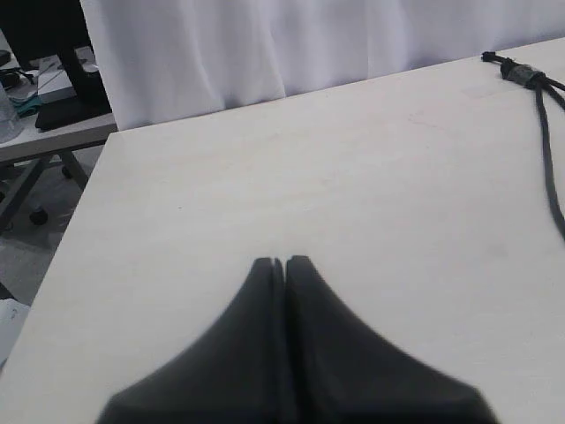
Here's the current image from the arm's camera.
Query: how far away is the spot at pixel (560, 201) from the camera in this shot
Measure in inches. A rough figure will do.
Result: 15 inches.
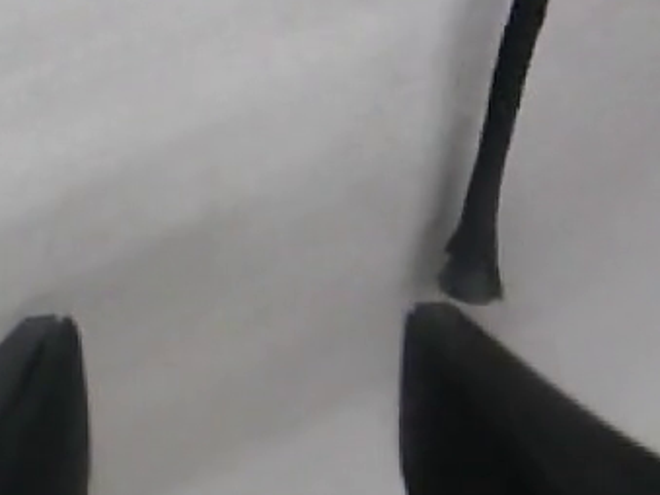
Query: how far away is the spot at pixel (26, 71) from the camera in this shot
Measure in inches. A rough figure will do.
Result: 8 inches.
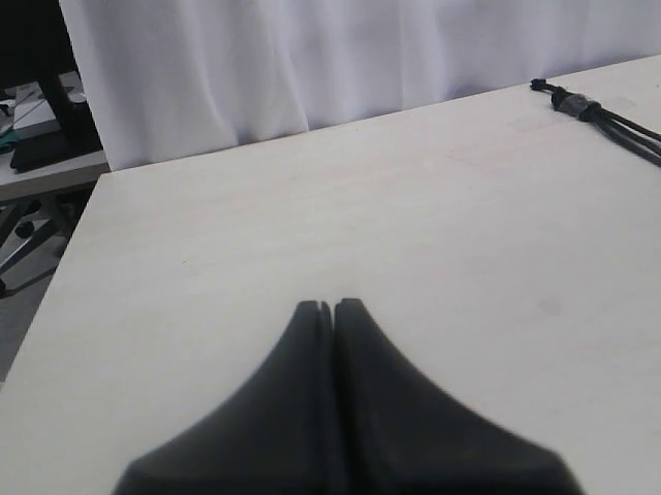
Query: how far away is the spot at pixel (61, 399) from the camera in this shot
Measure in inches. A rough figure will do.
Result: 14 inches.
